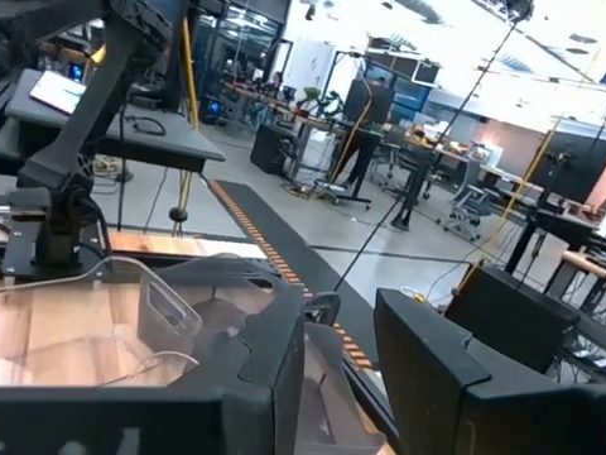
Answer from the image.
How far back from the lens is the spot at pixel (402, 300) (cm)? 9.4 cm.
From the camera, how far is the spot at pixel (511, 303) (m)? 2.192 m.
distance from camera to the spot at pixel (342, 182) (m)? 5.104 m.
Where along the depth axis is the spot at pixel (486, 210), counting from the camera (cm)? 507.8 cm.
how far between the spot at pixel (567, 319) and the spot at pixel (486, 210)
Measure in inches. 128.9 in.
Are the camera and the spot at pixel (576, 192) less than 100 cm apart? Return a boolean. False
